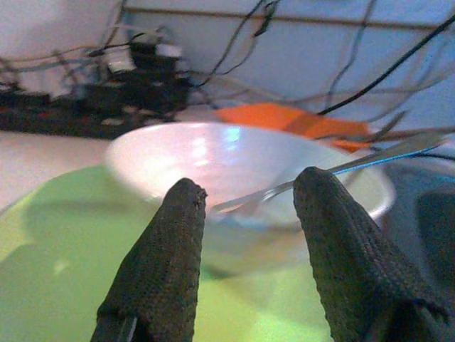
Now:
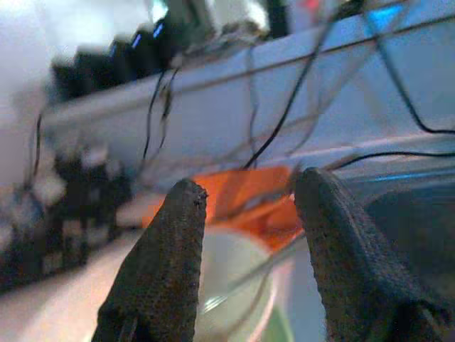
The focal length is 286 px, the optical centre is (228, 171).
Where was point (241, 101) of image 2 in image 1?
[338, 50]
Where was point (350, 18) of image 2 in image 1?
out of view
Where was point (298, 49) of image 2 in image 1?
[430, 13]
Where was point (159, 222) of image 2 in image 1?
on the gripper
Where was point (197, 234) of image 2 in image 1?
on the gripper
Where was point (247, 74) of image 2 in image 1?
[358, 23]
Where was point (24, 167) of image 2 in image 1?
[99, 37]
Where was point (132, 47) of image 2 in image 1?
out of view
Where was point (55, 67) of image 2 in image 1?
out of view
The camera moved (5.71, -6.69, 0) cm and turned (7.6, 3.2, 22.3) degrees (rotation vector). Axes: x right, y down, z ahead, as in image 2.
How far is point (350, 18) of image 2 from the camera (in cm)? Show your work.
Same point in image 1: out of view, so can't triangulate
Depth ≈ 40.0 cm
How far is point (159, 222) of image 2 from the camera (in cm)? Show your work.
Same point in image 1: it moves with the camera, so can't triangulate
Depth ≈ 7.4 cm
